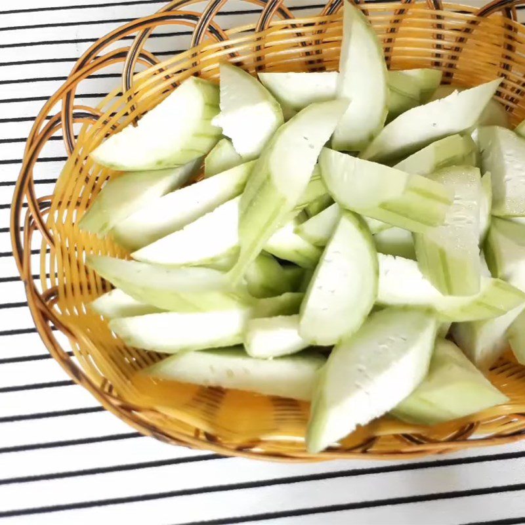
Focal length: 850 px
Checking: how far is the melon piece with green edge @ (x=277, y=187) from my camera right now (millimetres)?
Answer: 284 millimetres
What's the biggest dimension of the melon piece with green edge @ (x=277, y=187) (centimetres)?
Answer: 6.8 centimetres
